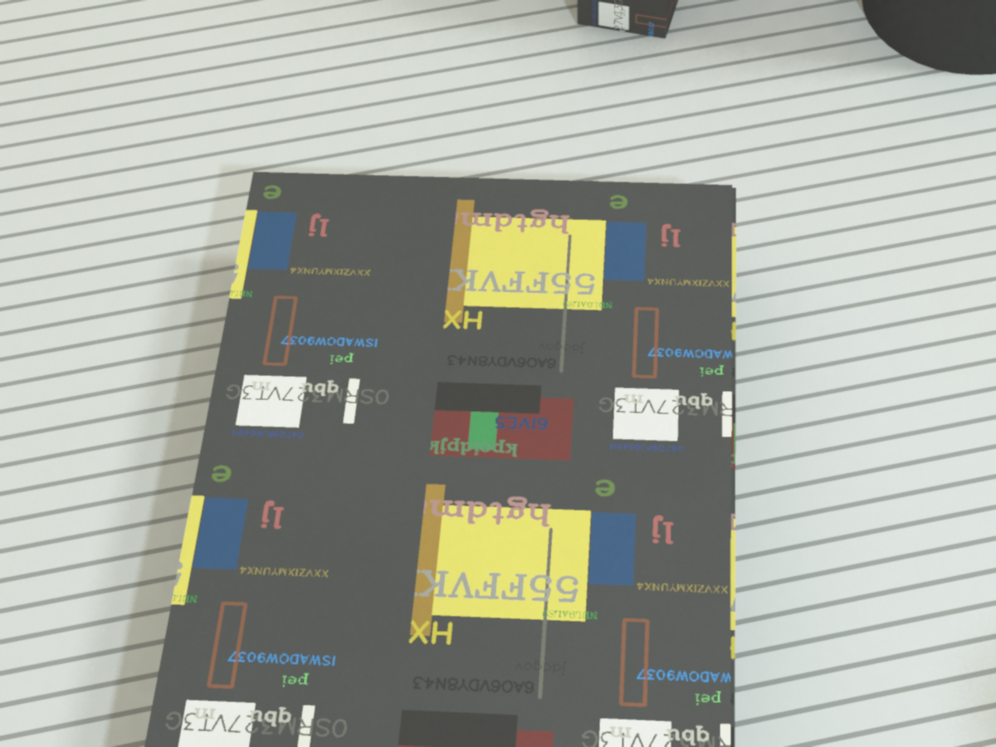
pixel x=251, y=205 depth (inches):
21.3
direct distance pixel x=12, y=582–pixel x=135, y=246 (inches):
4.2
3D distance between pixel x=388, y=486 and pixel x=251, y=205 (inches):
3.7
